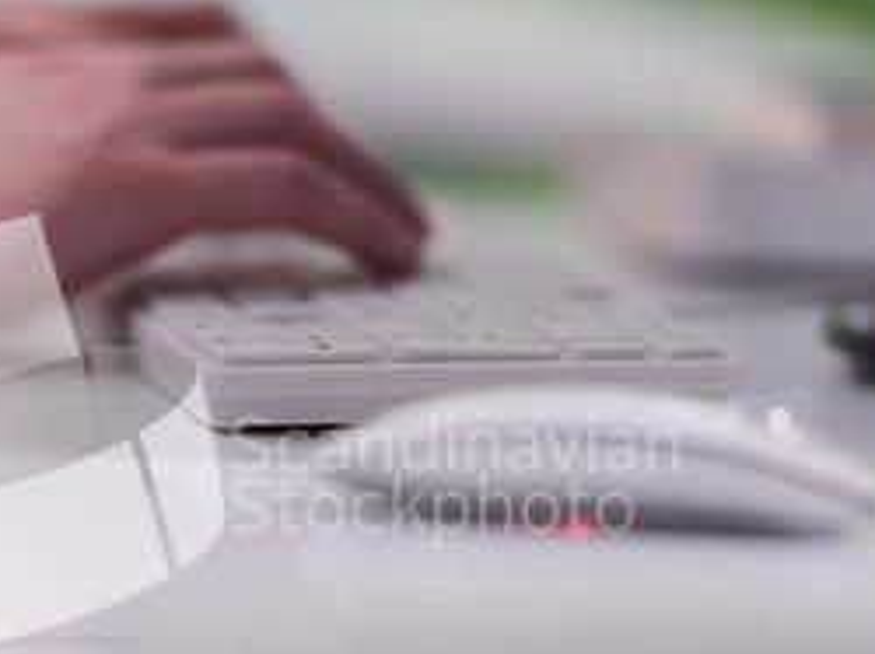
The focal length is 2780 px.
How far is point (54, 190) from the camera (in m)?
0.76
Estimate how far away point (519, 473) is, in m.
0.56
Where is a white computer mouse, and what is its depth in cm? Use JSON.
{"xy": [607, 463], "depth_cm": 55.6}
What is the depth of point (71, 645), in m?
0.52
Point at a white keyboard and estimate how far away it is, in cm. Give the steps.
Pixel: (421, 344)
Edge pixels: (141, 344), (736, 358)
Span in pixels = sqrt((736 - 141)**2 + (358 - 344)**2) = 595 px
Actual span ~ 13.8 cm
Distance = focal length * actual span / span in pixels = 2780 * 13.8 / 595 = 64.5 cm
